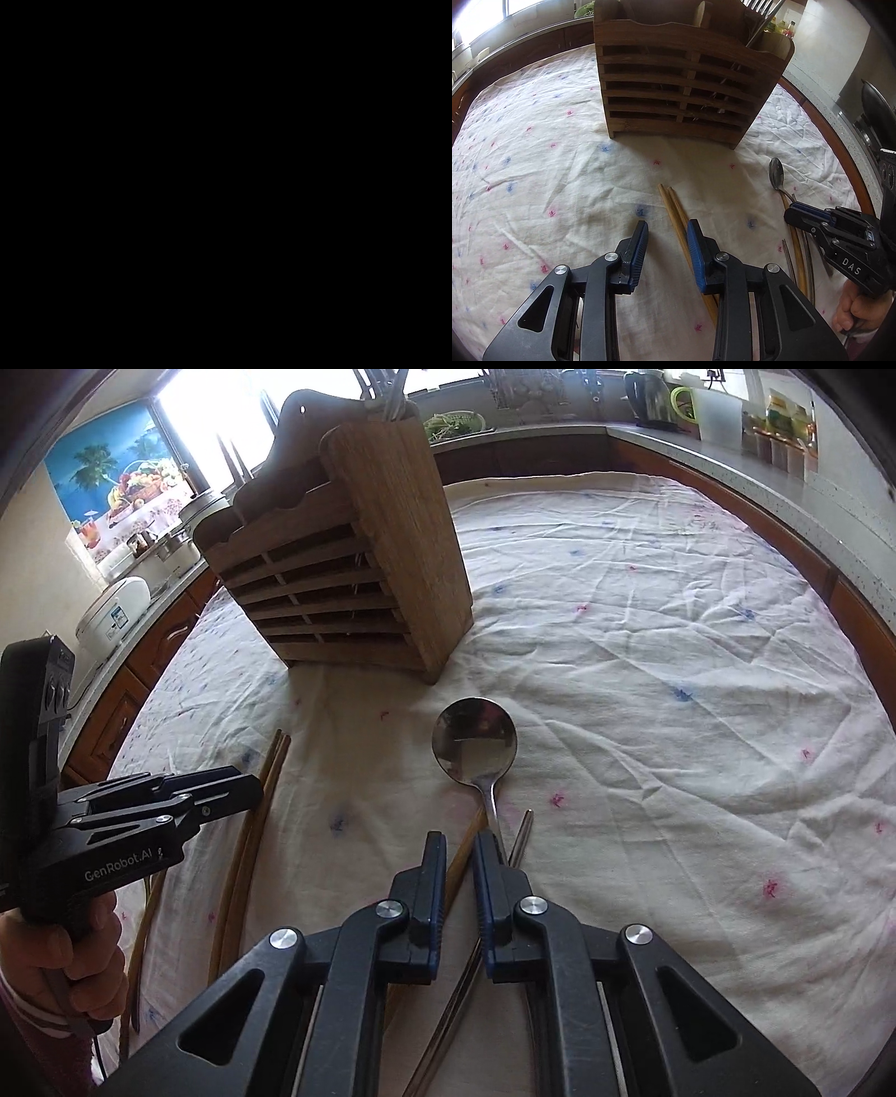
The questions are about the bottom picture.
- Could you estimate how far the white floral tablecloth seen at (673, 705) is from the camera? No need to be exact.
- From the viewpoint of this photo, the white floral tablecloth seen at (673, 705) is 13 centimetres away.
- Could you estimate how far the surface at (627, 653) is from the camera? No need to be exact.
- From the viewpoint of this photo, the surface at (627, 653) is 16 centimetres away.
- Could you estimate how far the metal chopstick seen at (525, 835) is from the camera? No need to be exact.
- From the viewpoint of this photo, the metal chopstick seen at (525, 835) is 13 centimetres away.
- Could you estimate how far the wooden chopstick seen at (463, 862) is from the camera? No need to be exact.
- From the viewpoint of this photo, the wooden chopstick seen at (463, 862) is 12 centimetres away.
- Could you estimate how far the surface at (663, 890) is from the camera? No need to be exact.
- From the viewpoint of this photo, the surface at (663, 890) is 10 centimetres away.
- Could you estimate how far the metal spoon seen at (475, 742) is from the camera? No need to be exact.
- From the viewpoint of this photo, the metal spoon seen at (475, 742) is 14 centimetres away.
